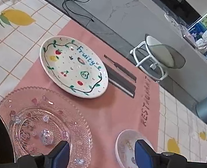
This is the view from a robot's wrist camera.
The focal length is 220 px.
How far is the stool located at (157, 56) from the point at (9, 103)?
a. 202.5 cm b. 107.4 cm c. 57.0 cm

b

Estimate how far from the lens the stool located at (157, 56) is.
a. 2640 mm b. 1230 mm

b

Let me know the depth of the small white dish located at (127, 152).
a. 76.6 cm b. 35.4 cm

b

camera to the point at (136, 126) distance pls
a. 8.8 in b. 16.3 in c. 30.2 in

b

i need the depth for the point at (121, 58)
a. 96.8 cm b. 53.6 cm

b

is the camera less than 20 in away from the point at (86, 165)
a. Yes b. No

a

